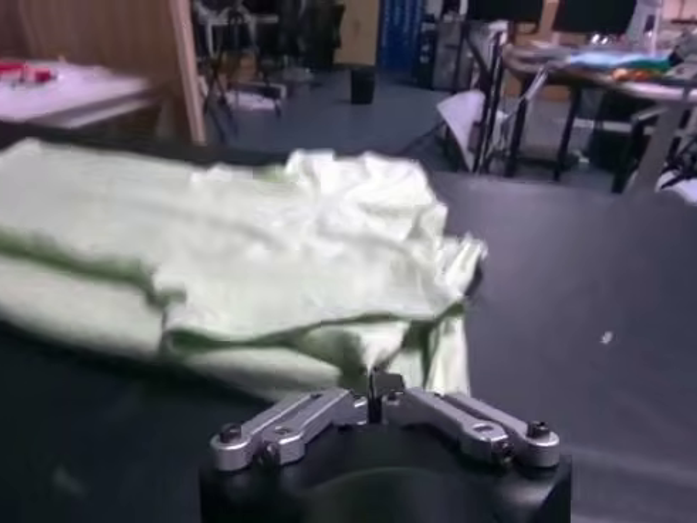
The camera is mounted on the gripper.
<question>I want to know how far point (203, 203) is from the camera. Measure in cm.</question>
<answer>About 44.5 cm from the camera.</answer>
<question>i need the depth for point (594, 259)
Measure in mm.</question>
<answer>Its depth is about 400 mm.</answer>
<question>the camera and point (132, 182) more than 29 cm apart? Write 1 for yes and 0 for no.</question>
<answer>1</answer>
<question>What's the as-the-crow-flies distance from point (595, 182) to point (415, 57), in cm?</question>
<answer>Estimated: 409.8 cm.</answer>
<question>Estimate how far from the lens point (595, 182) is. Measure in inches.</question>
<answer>Approximately 122.6 in.</answer>
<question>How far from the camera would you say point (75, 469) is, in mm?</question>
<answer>About 207 mm from the camera.</answer>
